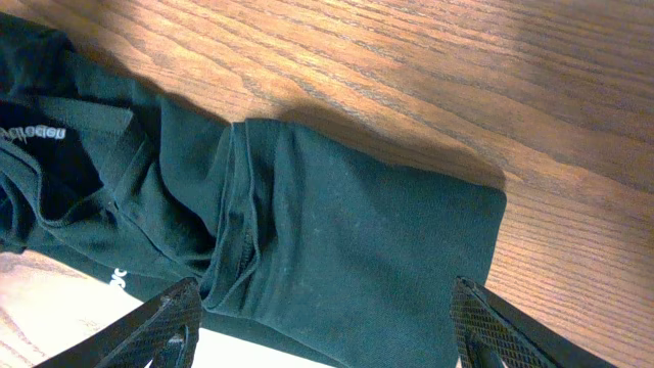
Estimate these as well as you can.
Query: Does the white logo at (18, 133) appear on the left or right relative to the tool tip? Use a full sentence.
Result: In the photo, the white logo at (18, 133) is found to the left of the gripper.
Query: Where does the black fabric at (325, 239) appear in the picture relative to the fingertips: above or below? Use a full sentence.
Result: In the picture, the black fabric at (325, 239) is above the fingertips.
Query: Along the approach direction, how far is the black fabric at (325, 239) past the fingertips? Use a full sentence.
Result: The approach-axis offset between the TCP and the black fabric at (325, 239) is 9.8 cm.
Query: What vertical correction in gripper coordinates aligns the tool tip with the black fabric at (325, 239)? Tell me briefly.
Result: You'd move 4.4 cm down.
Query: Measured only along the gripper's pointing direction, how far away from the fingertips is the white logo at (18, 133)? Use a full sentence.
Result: To be level with the white logo at (18, 133), the gripper must still advance 15.1 cm.
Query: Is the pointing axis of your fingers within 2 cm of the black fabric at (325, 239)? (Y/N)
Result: N
